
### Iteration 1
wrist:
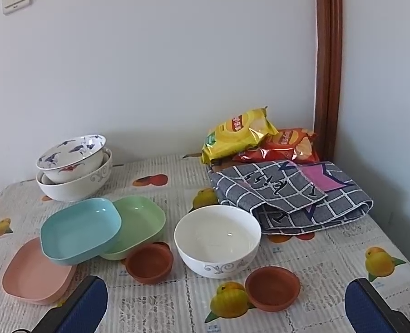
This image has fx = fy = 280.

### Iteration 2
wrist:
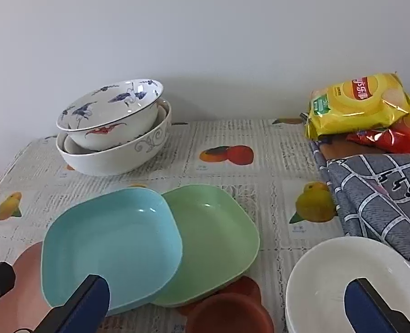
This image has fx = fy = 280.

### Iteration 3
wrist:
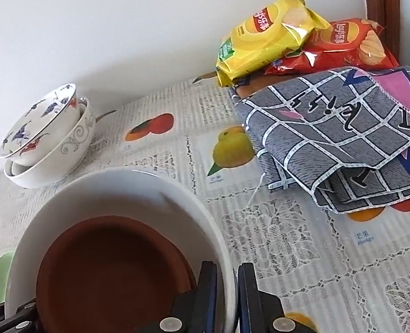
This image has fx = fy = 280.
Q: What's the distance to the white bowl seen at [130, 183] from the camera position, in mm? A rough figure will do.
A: 130 mm
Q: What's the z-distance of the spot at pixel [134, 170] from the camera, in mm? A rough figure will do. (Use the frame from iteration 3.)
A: 127 mm
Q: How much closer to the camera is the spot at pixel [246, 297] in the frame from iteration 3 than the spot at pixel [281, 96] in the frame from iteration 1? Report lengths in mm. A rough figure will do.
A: 672 mm
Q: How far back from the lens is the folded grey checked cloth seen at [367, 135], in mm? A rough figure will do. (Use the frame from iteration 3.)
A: 257 mm
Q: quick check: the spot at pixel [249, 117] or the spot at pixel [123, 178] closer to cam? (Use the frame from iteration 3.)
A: The spot at pixel [123, 178]
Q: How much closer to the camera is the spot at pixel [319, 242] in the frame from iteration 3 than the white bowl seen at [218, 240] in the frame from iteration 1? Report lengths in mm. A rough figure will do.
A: 197 mm
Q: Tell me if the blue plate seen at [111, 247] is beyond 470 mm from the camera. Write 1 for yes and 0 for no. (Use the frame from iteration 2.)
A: 0
